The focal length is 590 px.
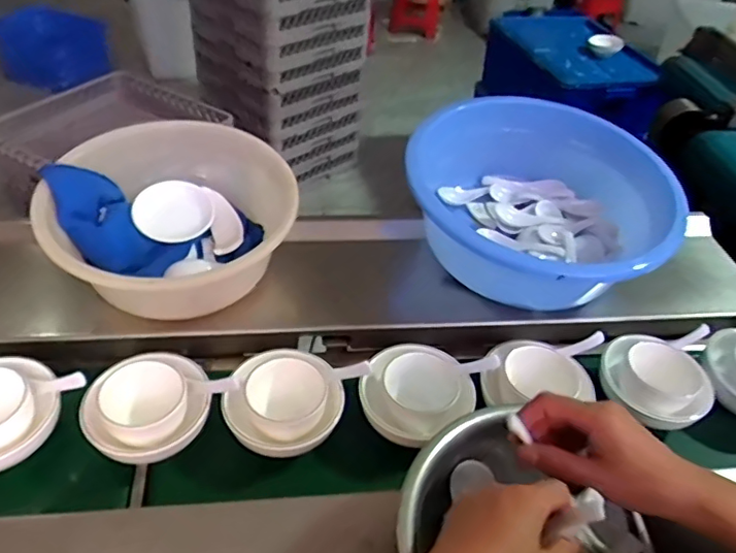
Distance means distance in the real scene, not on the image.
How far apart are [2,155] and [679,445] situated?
1.628 metres

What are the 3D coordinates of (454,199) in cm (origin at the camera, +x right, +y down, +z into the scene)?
(11.6, -10.4, 79.7)

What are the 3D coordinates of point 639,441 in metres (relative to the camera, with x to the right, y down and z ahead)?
(0.191, 0.115, 0.413)

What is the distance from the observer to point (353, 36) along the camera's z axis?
200.9 cm

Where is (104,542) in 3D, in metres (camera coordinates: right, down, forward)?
(-0.210, 0.211, 0.469)

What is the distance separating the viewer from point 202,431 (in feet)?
1.858

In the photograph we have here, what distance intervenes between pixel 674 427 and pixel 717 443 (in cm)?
6.8

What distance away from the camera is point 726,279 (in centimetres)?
77.4

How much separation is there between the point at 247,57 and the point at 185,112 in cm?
32.8

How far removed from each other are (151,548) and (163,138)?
45.7 centimetres

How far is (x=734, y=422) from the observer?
624 millimetres

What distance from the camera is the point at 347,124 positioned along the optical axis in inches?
89.22

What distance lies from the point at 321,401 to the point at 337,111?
1786 millimetres

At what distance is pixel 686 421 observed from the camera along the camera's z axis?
1.959ft

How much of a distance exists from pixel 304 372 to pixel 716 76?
1.420 m

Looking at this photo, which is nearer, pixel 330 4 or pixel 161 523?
pixel 161 523

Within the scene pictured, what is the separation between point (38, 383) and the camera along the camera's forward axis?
55.5 cm

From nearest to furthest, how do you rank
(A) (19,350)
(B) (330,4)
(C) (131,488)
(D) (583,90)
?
(C) (131,488)
(A) (19,350)
(D) (583,90)
(B) (330,4)

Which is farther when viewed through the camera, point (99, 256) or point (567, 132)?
point (567, 132)

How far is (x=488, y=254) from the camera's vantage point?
0.600 meters

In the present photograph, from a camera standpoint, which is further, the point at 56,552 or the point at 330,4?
the point at 330,4

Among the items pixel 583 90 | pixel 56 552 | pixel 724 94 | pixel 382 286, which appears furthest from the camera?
pixel 583 90

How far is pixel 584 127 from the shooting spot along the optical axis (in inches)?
30.06
